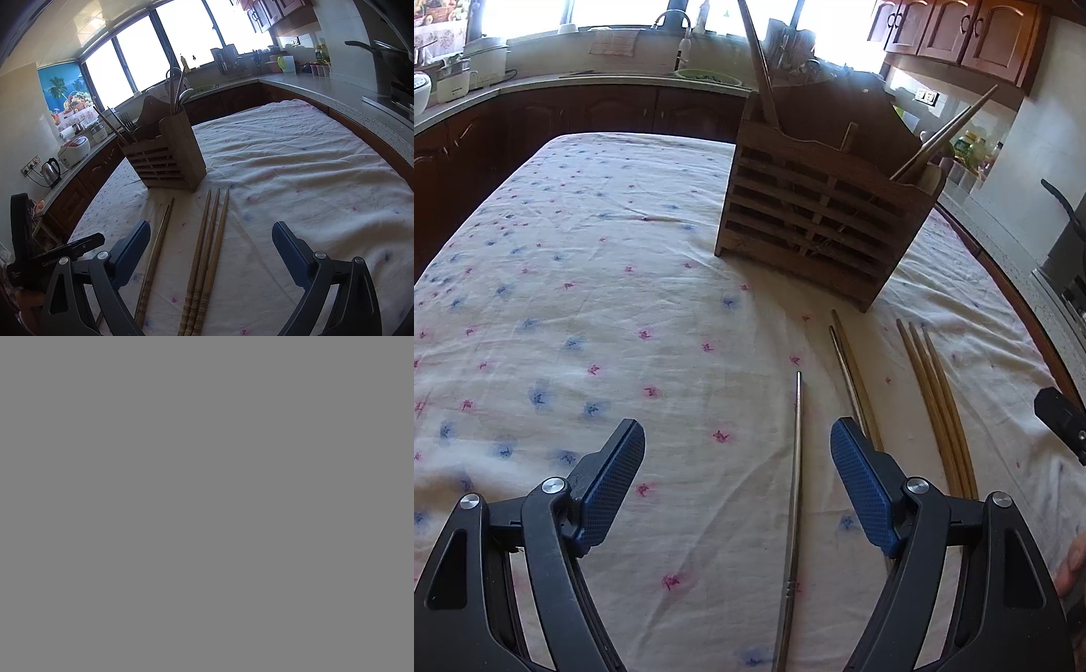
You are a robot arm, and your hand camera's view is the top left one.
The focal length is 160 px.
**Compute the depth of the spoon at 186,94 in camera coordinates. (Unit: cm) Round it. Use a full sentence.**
Relative to the camera, the spoon at 186,94 sits at a depth of 24 cm.

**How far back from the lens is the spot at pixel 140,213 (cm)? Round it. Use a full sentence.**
From where the picture was taken, the spot at pixel 140,213 is about 29 cm away.

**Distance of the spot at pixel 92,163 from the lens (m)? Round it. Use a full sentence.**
The camera is separated from the spot at pixel 92,163 by 1.04 m.

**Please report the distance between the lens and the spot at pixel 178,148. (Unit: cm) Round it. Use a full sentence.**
From the viewpoint of this photo, the spot at pixel 178,148 is 25 cm away.

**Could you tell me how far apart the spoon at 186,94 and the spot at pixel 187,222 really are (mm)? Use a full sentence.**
The spot at pixel 187,222 lies at a distance from the spoon at 186,94 of about 207 mm.

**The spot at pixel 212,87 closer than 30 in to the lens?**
No.

